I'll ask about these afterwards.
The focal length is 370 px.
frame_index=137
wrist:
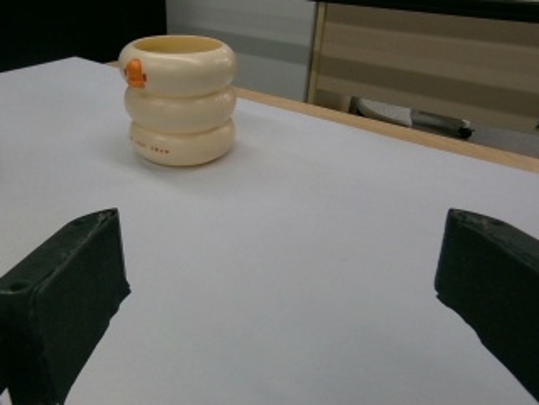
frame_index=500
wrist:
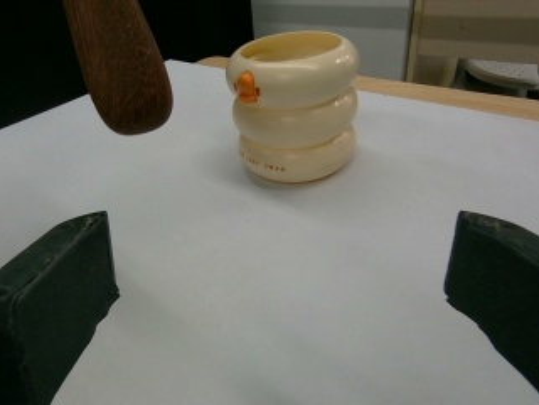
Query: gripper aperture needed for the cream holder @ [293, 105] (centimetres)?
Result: 9.5
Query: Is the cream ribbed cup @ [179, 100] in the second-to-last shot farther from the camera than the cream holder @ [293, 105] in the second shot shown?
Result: Yes
